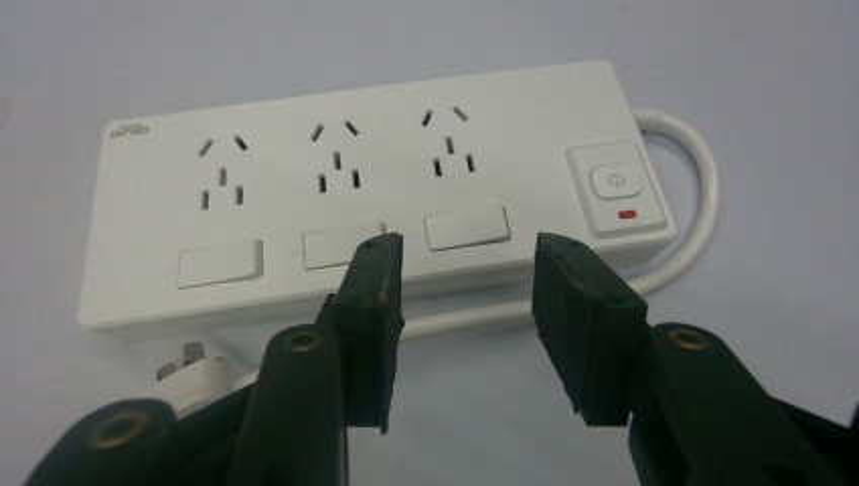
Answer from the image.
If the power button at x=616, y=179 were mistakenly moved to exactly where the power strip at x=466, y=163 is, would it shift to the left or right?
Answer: left
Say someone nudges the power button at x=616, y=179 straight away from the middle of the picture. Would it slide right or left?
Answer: right
